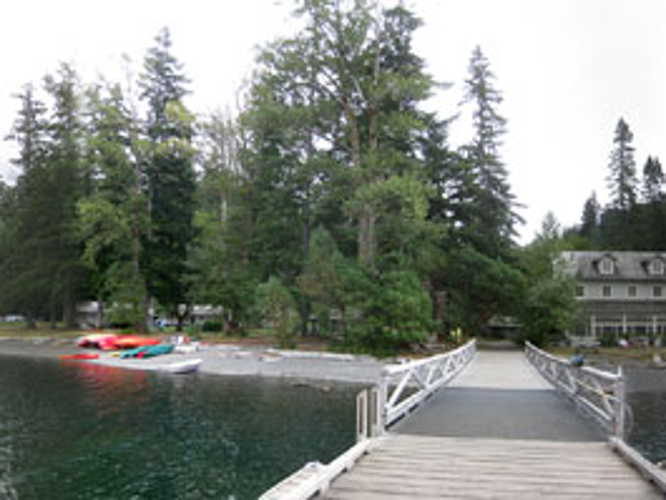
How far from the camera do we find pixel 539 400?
48.5 ft

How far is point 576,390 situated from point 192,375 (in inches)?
928

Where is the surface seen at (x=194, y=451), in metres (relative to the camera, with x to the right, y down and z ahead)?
(-2.94, 4.49, 18.30)

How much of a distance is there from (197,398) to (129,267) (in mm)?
27011

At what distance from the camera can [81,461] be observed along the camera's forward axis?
1786 centimetres

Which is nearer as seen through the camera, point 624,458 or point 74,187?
point 624,458

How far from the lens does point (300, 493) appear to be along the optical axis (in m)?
6.38

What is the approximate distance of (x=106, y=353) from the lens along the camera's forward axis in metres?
44.0

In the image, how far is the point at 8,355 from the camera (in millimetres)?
50132

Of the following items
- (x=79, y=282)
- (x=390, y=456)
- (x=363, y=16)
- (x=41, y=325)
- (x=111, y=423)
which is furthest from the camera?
(x=41, y=325)

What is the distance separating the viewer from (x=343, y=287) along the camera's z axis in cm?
3382

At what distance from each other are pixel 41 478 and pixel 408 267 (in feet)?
66.4

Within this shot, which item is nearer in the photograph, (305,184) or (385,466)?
(385,466)

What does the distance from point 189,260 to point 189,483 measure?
117ft

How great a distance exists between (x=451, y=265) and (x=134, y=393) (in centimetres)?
1633

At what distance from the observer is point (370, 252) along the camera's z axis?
3468cm

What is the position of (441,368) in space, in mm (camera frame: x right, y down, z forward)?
(2712, 2936, 19090)

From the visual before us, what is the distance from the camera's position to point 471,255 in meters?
37.9

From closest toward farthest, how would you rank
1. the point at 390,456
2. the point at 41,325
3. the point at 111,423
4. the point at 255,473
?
the point at 390,456
the point at 255,473
the point at 111,423
the point at 41,325

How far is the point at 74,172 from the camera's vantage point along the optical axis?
202 feet

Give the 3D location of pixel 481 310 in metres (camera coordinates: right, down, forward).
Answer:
(7.83, 3.18, 40.09)

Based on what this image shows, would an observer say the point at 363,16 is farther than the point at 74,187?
No

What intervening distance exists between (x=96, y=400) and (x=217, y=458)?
11.3 metres
